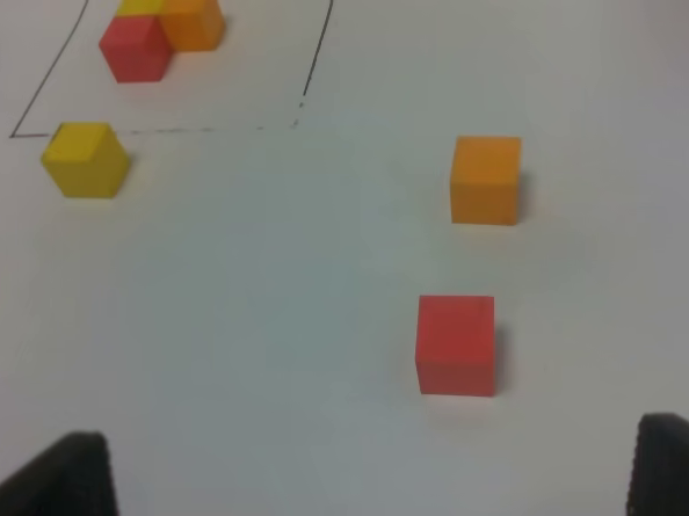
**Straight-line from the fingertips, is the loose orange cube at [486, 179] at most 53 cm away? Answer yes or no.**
Yes

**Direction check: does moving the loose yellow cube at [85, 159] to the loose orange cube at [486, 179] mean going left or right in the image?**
Right

